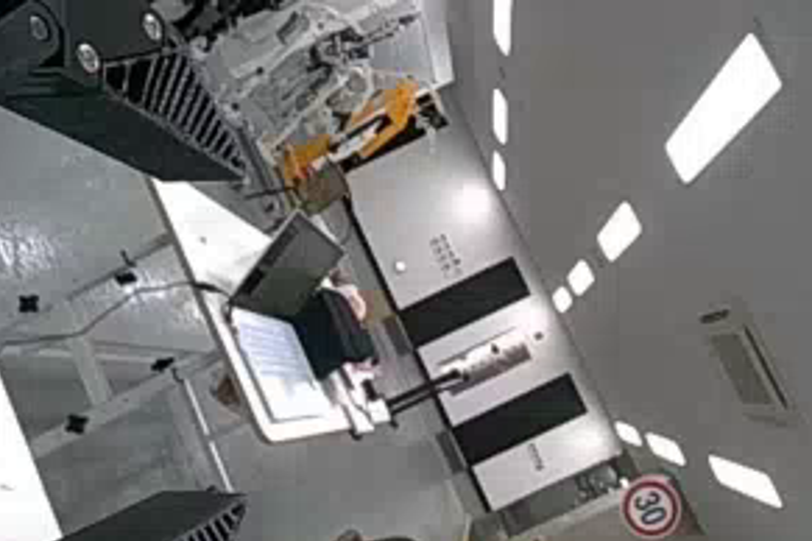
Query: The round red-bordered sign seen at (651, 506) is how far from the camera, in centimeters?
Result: The camera is 469.5cm from the round red-bordered sign seen at (651, 506).
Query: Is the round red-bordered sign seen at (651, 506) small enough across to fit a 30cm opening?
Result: No
